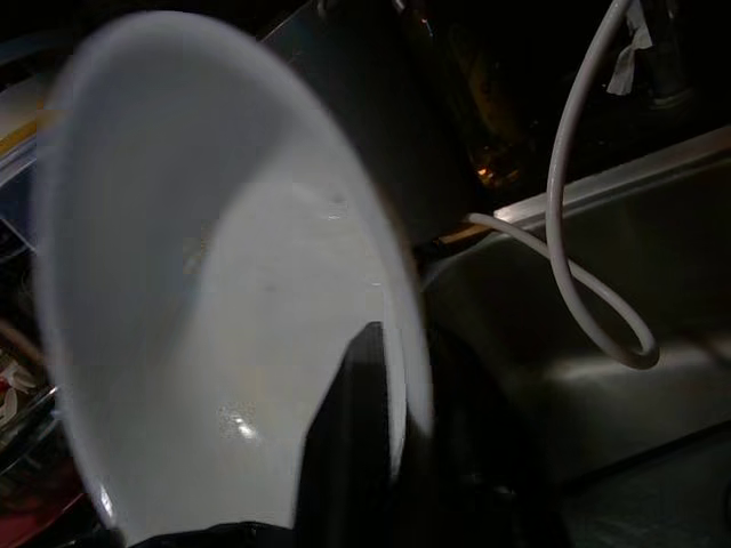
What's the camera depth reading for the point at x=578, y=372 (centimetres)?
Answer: Around 44.9 centimetres
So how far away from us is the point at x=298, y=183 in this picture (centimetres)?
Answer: Around 11.7 centimetres
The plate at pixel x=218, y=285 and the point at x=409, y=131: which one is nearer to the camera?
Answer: The plate at pixel x=218, y=285
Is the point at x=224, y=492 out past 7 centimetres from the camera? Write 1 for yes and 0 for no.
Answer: 1
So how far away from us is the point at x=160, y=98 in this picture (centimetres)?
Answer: Around 11.6 centimetres
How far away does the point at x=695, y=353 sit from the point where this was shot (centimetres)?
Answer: Around 39.9 centimetres
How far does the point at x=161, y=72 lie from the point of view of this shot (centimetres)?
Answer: Around 10.9 centimetres
